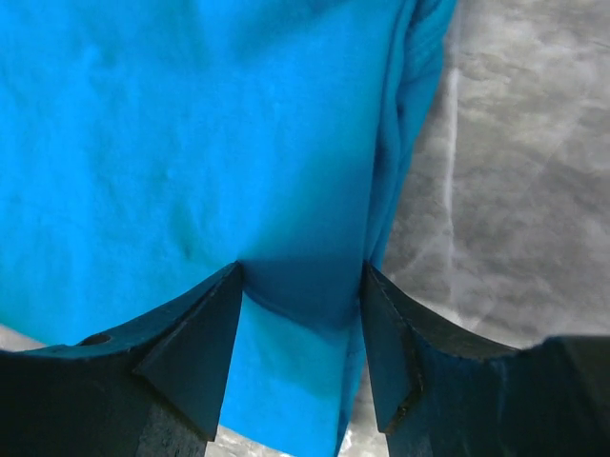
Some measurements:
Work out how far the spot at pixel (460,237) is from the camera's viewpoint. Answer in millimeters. 131
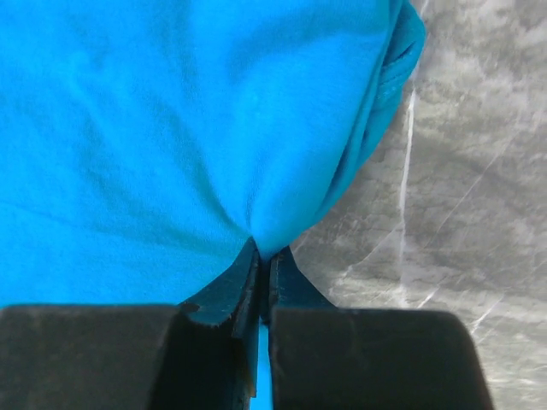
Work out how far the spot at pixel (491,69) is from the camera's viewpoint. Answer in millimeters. 108
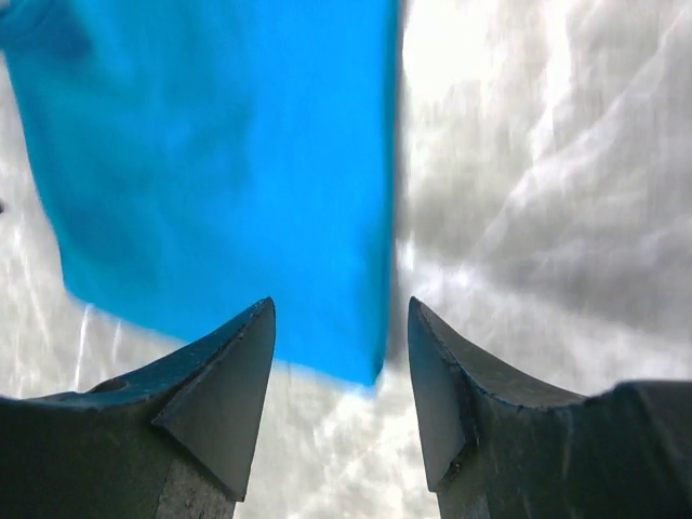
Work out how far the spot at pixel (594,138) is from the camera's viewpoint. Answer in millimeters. 148
